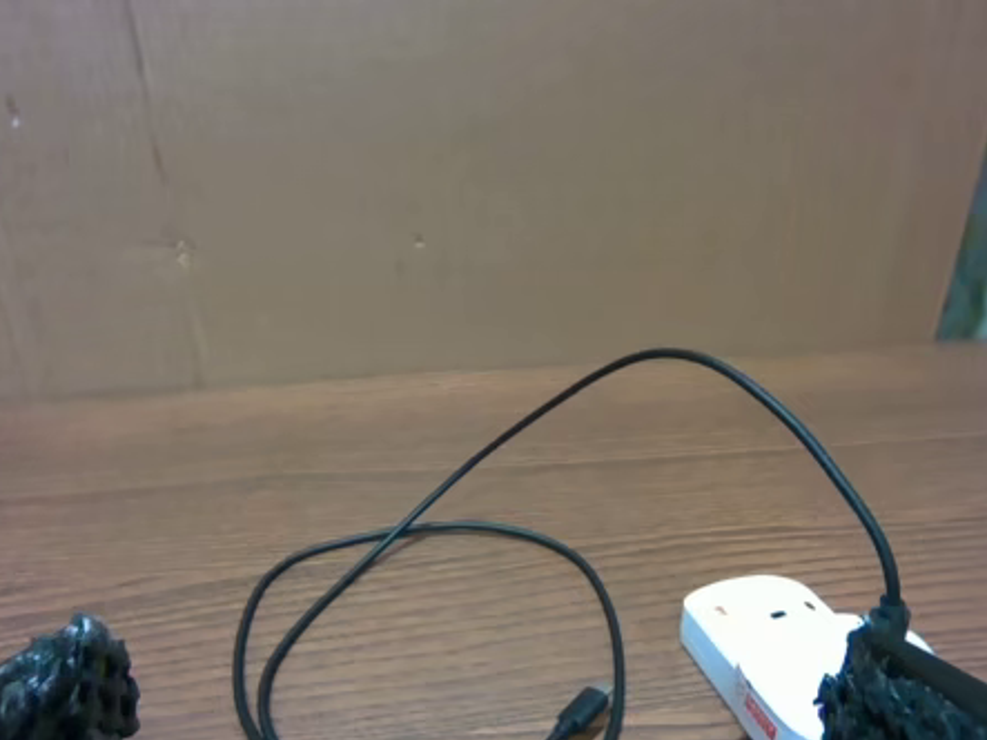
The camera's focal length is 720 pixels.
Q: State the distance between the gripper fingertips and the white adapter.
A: About 0.261m.
